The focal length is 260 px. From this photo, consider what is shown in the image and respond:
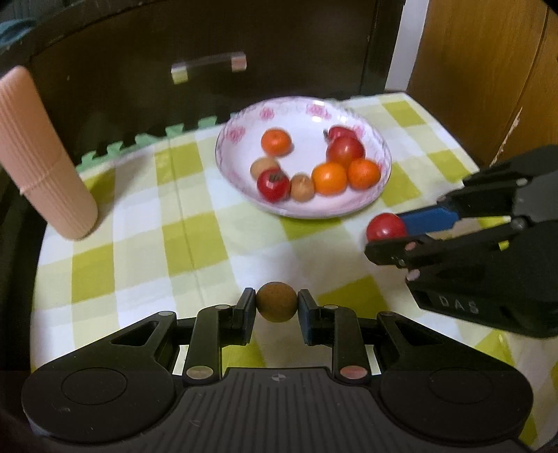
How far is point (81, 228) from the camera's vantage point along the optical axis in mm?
213

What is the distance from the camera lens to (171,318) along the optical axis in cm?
9.3

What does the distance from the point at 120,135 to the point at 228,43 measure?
191 millimetres

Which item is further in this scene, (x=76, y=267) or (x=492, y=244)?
(x=76, y=267)

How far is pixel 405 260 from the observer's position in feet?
0.432

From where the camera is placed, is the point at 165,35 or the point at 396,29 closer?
the point at 165,35

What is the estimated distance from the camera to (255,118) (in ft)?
0.951

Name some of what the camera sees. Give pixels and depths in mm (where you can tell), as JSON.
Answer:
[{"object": "small brown fruit", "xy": [277, 302], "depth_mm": 144}, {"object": "flowered plate", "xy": [307, 136], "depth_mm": 298}, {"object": "ribbed pink cylinder", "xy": [45, 163]}]

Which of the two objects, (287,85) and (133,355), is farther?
(287,85)

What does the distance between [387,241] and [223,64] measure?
0.871 feet

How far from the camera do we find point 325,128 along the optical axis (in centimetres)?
30.1

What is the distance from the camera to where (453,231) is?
0.796 ft

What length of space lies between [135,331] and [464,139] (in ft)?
2.966

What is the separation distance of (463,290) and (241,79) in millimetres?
334

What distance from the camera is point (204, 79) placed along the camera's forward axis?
27.9cm

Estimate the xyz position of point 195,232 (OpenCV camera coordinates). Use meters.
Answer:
(-0.078, -0.004, 0.236)

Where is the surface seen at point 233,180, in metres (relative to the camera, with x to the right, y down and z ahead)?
(-0.042, -0.050, 0.232)

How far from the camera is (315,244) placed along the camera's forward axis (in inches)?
9.23
